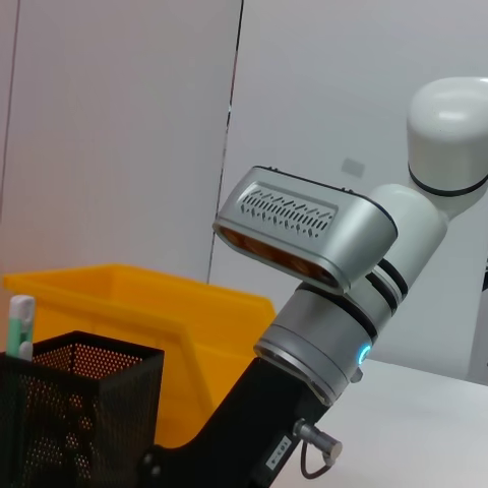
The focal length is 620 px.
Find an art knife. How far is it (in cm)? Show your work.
Location: (20, 323)
Edge pixels: (18, 358), (22, 294)
Apparent size = √((22 − 18)² + (358 − 294)²) = 64 px
Real size ≈ 3.9 cm
Distance = focal length × real size / apparent size = 620 × 3.9 / 64 = 37.8 cm
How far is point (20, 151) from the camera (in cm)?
56.1
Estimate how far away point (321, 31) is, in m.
0.865
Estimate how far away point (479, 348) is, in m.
2.502
